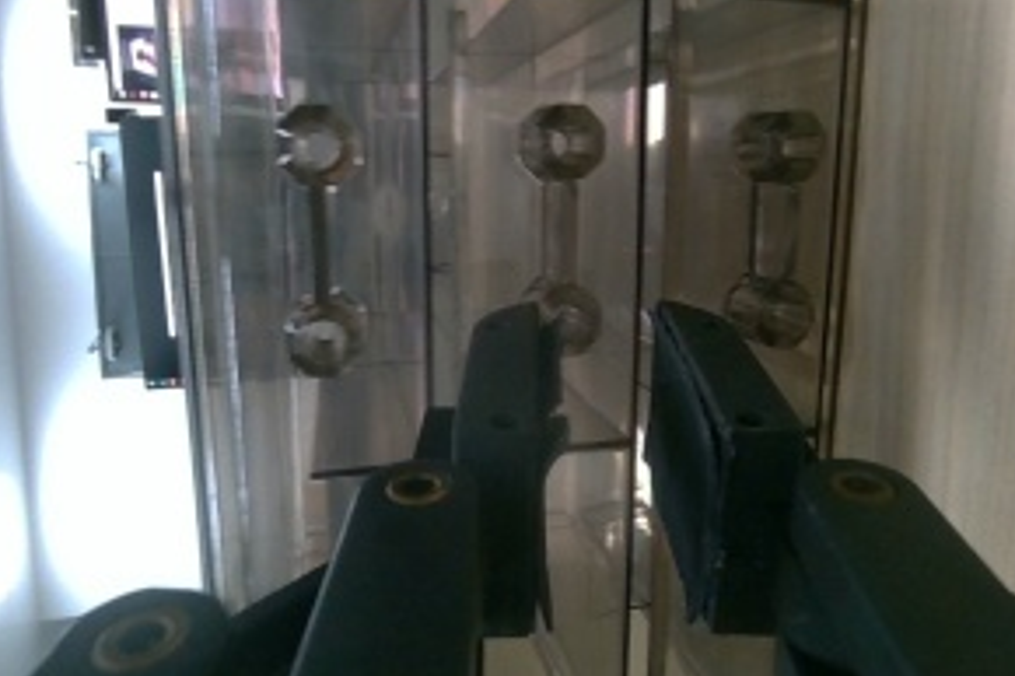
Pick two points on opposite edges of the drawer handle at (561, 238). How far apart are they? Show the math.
True size ≈ 3.0 cm
Edges: (561, 103), (561, 334)
Apparent size = 334 - 103 = 231 px
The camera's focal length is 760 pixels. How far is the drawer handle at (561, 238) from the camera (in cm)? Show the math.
Distance = focal length × true size / apparent size = 760 × 3.0 / 231 = 9.9 cm
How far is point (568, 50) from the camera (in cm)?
9.9
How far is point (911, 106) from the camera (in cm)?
11.5
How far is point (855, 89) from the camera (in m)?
0.12
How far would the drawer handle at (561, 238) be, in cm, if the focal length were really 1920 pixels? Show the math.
Distance = focal length × true size / apparent size = 1920 × 3.0 / 231 = 24.9 cm
